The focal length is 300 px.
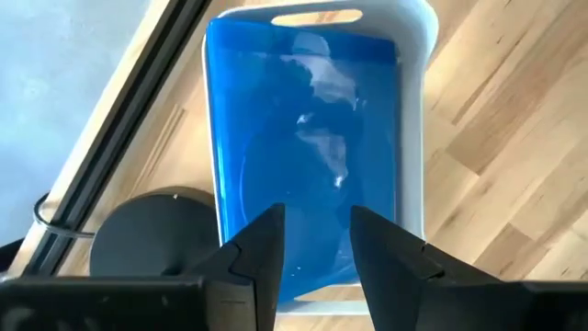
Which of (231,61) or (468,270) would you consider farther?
(231,61)

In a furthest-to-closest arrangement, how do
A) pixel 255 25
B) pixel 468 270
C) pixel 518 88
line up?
pixel 518 88 → pixel 255 25 → pixel 468 270

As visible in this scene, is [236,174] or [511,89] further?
[511,89]

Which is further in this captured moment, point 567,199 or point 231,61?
point 567,199

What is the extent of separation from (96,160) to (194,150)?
0.098m

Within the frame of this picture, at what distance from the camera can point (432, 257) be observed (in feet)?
0.221

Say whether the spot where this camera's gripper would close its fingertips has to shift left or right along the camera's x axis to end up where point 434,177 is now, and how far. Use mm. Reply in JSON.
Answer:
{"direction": "right", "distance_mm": 110}

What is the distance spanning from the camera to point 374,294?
0.084m

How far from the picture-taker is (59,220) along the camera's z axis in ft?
0.959

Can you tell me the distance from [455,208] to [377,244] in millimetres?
215

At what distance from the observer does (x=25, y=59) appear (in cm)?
106.4

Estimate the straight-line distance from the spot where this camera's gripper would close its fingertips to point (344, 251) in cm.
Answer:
8.4

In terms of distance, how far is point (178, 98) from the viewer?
0.273 meters

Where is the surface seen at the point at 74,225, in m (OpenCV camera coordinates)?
(-0.220, 0.057, 0.292)

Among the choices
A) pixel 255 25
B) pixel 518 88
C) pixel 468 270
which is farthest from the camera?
pixel 518 88

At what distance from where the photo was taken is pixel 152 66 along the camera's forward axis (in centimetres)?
26.5

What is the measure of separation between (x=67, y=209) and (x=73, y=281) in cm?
32.7

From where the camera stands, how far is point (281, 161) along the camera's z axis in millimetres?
172

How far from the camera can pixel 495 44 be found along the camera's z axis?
24.2 centimetres

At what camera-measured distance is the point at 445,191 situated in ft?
0.852

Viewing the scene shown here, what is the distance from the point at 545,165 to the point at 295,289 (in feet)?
0.774

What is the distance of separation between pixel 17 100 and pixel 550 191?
4.978 feet

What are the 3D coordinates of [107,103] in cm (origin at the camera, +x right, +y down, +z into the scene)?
(-17.6, -6.0, 27.4)

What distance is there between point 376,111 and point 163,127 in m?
0.195

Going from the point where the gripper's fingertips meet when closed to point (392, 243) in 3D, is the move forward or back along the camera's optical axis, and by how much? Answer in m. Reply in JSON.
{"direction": "back", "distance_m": 0.034}

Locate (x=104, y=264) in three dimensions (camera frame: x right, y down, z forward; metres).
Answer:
(-0.174, 0.087, 0.266)

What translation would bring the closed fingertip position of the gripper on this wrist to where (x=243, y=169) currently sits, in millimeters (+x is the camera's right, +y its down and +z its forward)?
(-39, -18, 57)
